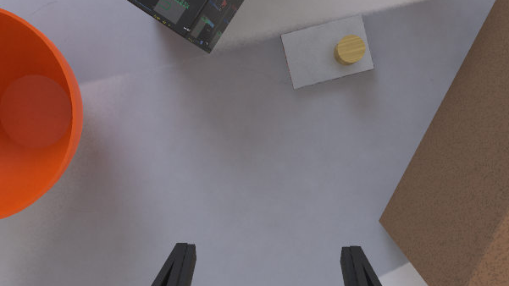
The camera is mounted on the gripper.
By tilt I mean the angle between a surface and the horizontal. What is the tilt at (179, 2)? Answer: 0 degrees.
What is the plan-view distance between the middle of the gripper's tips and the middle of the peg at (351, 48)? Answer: 99 mm.
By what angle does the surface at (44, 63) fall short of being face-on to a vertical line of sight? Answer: 54 degrees.
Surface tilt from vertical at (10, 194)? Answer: 27 degrees.
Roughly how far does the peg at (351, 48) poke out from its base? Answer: 25 mm.
